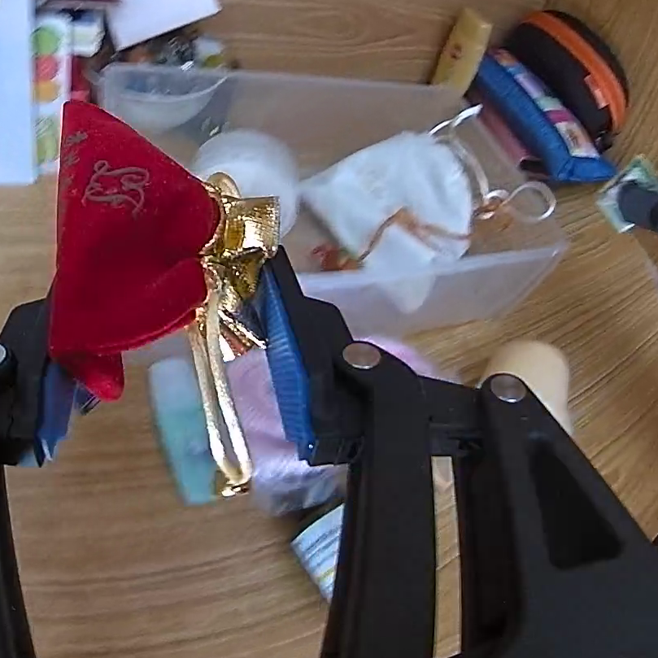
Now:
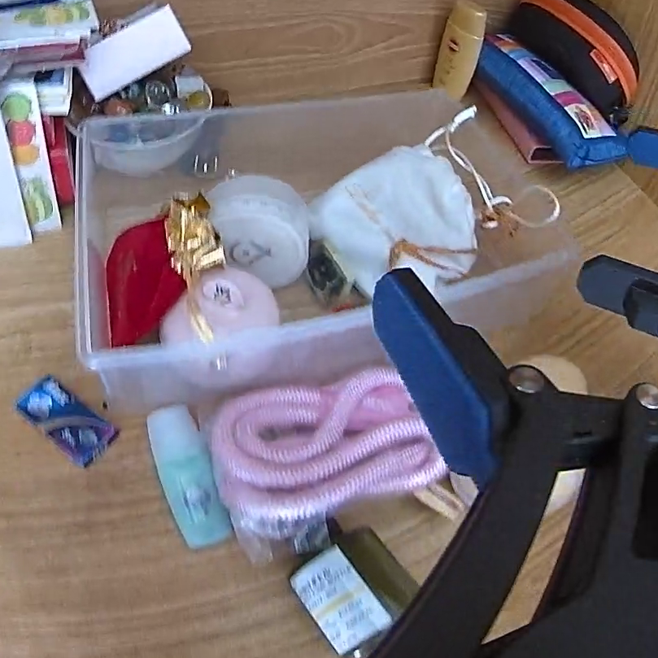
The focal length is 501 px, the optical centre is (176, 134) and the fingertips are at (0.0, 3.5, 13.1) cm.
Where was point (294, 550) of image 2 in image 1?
[304, 505]
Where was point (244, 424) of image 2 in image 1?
[253, 378]
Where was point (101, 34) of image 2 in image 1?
out of view
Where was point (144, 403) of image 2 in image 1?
[151, 352]
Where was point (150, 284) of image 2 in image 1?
[165, 231]
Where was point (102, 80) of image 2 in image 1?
[131, 28]
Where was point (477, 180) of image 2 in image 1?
[476, 172]
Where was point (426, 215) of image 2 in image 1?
[427, 197]
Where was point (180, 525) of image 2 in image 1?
[178, 480]
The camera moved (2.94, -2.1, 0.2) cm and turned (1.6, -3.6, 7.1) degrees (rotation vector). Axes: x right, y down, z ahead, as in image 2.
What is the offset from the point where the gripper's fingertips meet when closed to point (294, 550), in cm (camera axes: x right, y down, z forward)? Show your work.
Match in image 1: (304, 505)
Lens distortion: too large to triangulate
Depth ~ 13.6 cm
Right of the camera ~ 4.5 cm
Down from the camera ~ 15.6 cm
Offset = (right, down, depth) - fingertips = (4.5, 15.6, 13.6) - (0.0, 3.5, 13.1) = (4.5, 12.1, 0.5) cm
Between the fingers? no
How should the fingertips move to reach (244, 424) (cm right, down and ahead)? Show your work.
Match in image 1: (253, 378)
Lens distortion: noticeable, but triangulation still works here
Corrected for the turn = (253, 378) rotated by (-1.6, 3.6, -7.1) degrees = (318, 385)
Parallax in x = 318 - 244 = 74 px
Pixels from centre = 318 - 176 = 142 px
Depth = (focal length * move right - pixels from centre * move ahead) / parallax = (501 * 2.94 - 142 * 0.2) / 74 = (1472.94 - 28.4) / 74 = 1444.54 / 74 = 19.5 cm
Right of the camera ~ 3.0 cm
Down from the camera ~ 12.9 cm
Offset = (right, down, depth) - fingertips = (3.0, 12.9, 19.5) - (0.0, 3.5, 13.1) = (3.0, 9.4, 6.4) cm
Between the fingers? no
